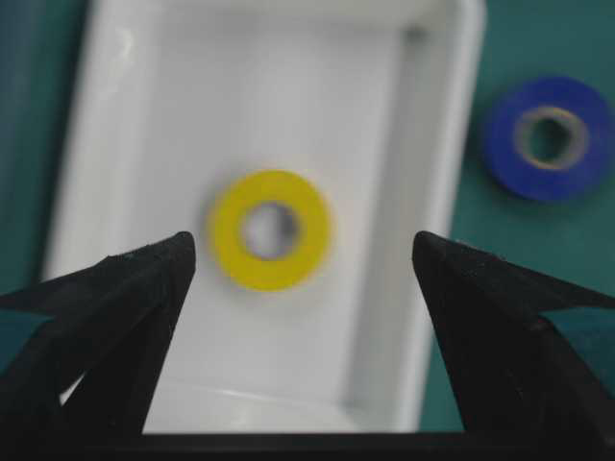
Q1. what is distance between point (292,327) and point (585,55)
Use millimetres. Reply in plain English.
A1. About 249 millimeters.

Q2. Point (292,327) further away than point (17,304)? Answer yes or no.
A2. yes

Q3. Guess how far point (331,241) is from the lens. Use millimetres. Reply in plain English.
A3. Close to 386 millimeters.

